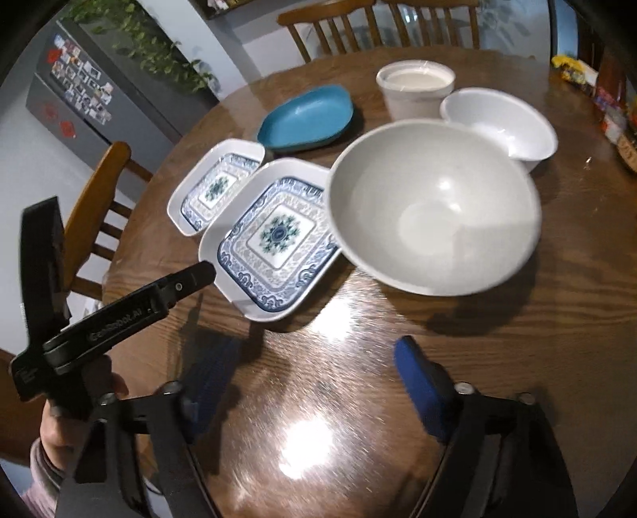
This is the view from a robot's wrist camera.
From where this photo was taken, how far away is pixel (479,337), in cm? 13.3 centimetres
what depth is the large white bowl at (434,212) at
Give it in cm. 17.2 centimetres
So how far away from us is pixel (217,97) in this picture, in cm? 101.9 centimetres
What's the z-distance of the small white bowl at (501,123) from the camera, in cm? 15.5 centimetres
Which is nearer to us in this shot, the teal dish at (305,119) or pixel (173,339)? pixel (173,339)
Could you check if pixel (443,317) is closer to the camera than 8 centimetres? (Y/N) N
